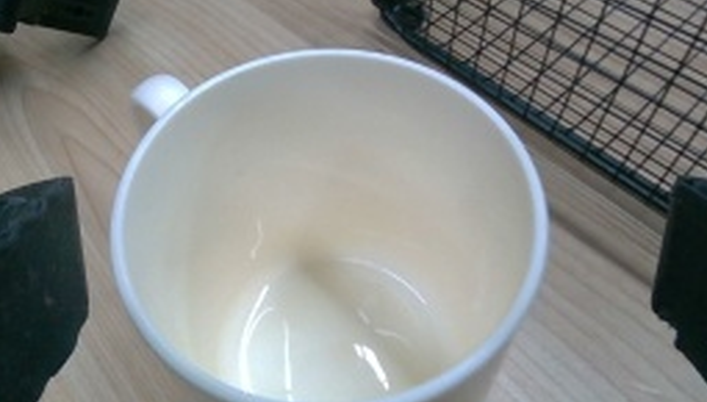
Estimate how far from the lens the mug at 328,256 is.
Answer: It's about 19.2 cm away.
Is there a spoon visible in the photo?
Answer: No, there is no spoon visible.
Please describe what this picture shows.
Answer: The picture shows a white mug on a light wooden surface, viewed from above between dark gripper fingers, with part of a black wire mesh object at the upper right.
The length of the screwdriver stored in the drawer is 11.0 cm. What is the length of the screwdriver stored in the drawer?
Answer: The screwdriver stored in the drawer is 11.0 cm long.
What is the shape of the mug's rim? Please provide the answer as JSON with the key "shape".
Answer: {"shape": "round"}
